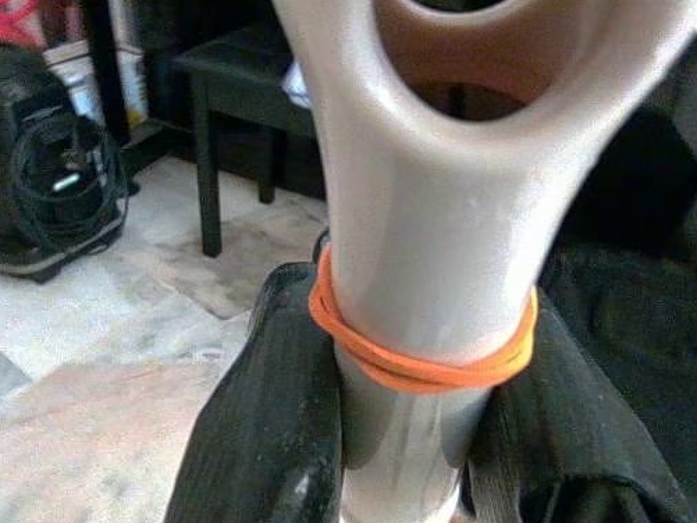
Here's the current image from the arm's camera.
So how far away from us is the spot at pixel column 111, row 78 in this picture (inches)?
roughly 49.0 inches
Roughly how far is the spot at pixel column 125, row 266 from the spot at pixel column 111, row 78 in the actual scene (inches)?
roughly 16.4 inches
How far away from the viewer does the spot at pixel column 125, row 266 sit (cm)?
roughly 118.9 centimetres
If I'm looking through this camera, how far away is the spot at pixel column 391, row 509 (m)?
roughly 0.090 metres
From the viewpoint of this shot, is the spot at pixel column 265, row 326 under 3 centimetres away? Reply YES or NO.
NO
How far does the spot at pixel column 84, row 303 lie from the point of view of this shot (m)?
roughly 1.103 metres
